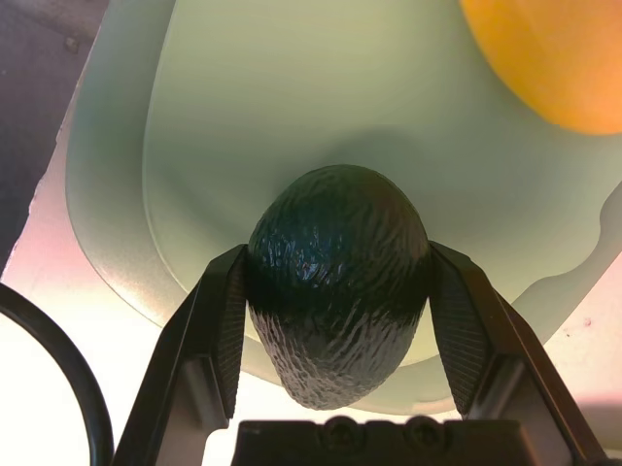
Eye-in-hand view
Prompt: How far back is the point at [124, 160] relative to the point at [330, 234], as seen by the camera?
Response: 4.7 centimeters

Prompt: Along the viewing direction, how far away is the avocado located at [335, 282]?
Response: 9.8 centimeters

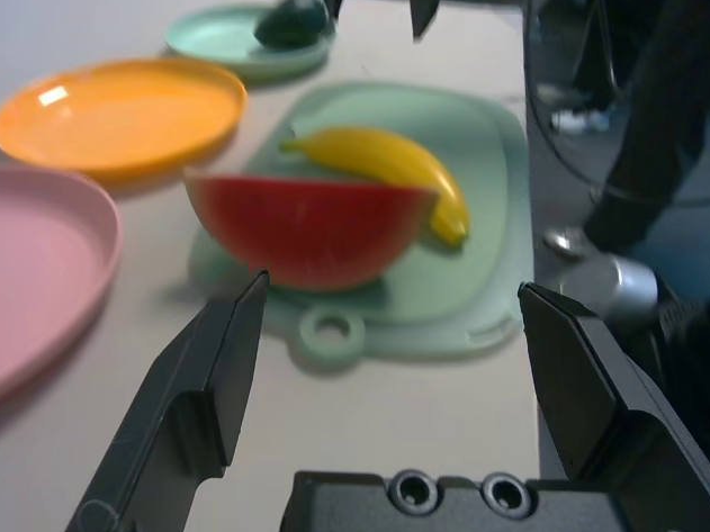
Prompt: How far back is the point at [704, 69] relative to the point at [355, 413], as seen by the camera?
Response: 82.3 centimeters

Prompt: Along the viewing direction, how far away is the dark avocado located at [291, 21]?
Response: 52.3 centimeters

